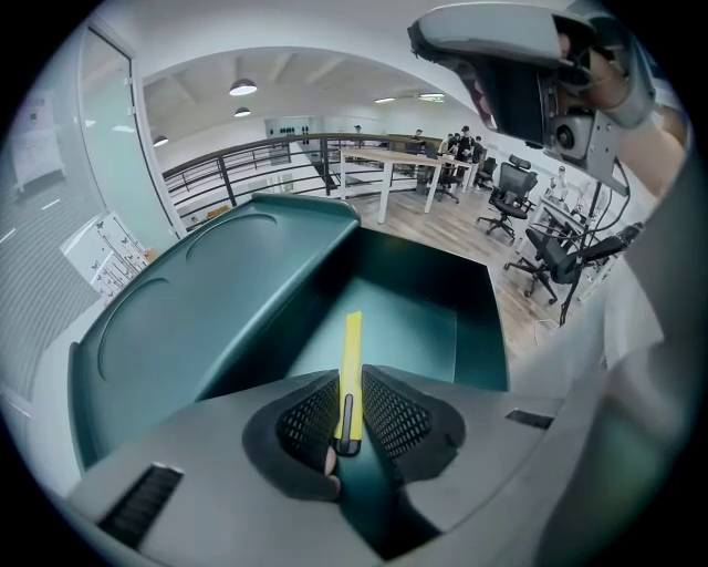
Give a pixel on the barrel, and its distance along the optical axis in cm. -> I can't see the barrel here.
How far back from the lens is the open dark green rectangular box located at column 426, row 316? -> The open dark green rectangular box located at column 426, row 316 sits about 15.1 centimeters away.
Point to the slim yellow utility knife, then give the depth in cm. -> column 351, row 338, 12.8 centimeters
